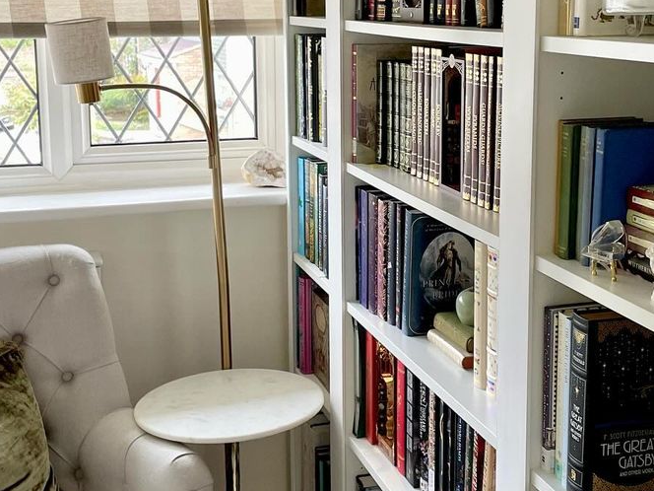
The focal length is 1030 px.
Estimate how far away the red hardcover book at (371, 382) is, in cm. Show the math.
Edges: (371, 335), (372, 445)
True span ≈ 24.1 cm
Span in the image = √((372 − 371)² + (445 − 335)²) = 110 px
Distance = focal length × true span / span in the image = 1030 × 24.1 / 110 = 225.7 cm
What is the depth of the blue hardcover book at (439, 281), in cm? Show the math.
Edges: (426, 216), (421, 335)
True span ≈ 23.1 cm
Span in the image = √((426 − 421)² + (335 − 216)²) = 119 px
Distance = focal length × true span / span in the image = 1030 × 23.1 / 119 = 199.9 cm
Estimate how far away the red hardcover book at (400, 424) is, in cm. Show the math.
Edges: (401, 362), (400, 473)
True span ≈ 22.5 cm
Span in the image = √((401 − 400)² + (473 − 362)²) = 111 px
Distance = focal length × true span / span in the image = 1030 × 22.5 / 111 = 208.8 cm
